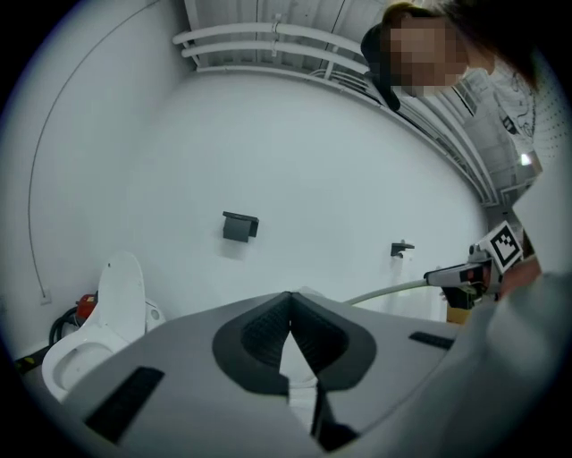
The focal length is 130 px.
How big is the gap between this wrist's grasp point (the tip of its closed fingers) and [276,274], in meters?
0.649

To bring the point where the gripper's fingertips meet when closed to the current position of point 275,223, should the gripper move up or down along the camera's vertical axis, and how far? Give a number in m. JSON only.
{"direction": "up", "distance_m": 0.083}

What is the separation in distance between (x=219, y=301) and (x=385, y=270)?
111.4 centimetres

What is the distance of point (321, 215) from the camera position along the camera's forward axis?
2.590 feet

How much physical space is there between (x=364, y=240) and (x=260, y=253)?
663 mm

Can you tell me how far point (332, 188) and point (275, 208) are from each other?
0.390 metres

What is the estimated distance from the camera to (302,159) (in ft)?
2.649

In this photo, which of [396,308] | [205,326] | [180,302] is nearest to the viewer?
[205,326]

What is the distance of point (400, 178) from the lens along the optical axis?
930 millimetres

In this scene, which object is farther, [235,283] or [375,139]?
[375,139]

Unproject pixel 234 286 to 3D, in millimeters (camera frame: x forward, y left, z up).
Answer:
(687, 293, -324)

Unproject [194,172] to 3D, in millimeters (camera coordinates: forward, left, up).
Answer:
(709, 581, 352)

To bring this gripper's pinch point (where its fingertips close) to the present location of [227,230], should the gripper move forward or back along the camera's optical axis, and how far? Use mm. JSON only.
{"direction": "forward", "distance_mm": 514}

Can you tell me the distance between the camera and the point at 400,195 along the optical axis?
0.910 meters

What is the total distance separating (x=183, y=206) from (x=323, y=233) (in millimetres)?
859

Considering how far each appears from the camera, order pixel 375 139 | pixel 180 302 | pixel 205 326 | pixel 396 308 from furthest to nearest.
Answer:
1. pixel 375 139
2. pixel 396 308
3. pixel 180 302
4. pixel 205 326

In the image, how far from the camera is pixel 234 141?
0.757 meters

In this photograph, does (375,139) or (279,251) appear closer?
(279,251)

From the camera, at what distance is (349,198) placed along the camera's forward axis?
2.717 feet

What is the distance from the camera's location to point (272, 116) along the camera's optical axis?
2.657 ft

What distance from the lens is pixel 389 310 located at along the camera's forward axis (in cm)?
80.6

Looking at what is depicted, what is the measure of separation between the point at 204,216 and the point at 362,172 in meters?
1.093

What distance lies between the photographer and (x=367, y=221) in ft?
2.737

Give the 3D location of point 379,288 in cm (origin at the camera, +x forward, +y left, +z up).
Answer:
(80.5, -65.5, -42.9)

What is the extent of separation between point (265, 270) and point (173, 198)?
721 mm

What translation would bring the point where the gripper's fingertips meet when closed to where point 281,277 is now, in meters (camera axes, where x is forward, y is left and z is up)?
(0.615, 0.043, -0.222)

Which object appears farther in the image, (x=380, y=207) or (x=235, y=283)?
(x=380, y=207)
